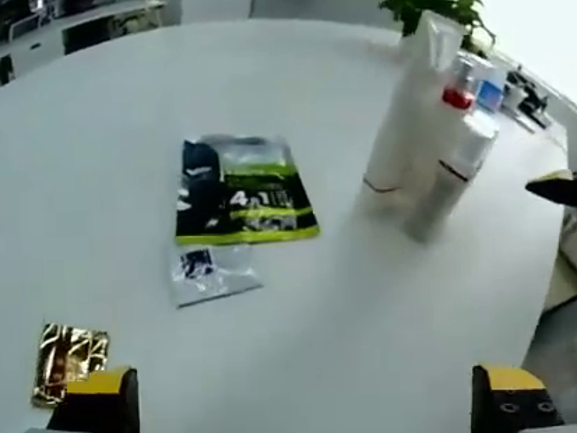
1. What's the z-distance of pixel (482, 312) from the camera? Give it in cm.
21.3 cm
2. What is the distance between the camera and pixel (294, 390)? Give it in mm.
159 mm
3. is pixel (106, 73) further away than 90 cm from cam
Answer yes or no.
no
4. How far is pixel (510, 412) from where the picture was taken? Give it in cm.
5.0 cm
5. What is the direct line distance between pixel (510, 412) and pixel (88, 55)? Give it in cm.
97.2 cm
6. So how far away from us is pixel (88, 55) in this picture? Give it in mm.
595 mm
